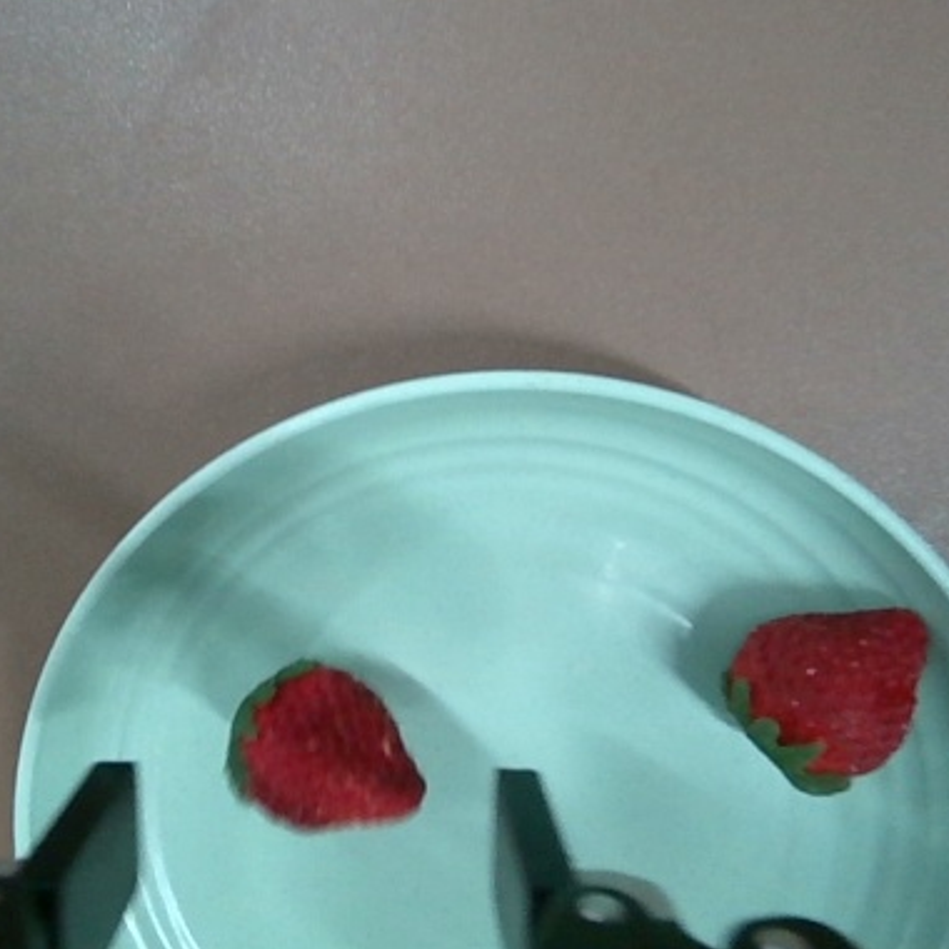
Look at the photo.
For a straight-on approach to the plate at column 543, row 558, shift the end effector 4.4 cm right and 4.4 cm up.
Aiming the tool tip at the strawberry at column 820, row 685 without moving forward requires 9.0 cm right and 2.5 cm up.
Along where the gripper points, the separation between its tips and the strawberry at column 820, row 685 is 1.1 cm.
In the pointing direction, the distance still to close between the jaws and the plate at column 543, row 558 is 3.5 cm.
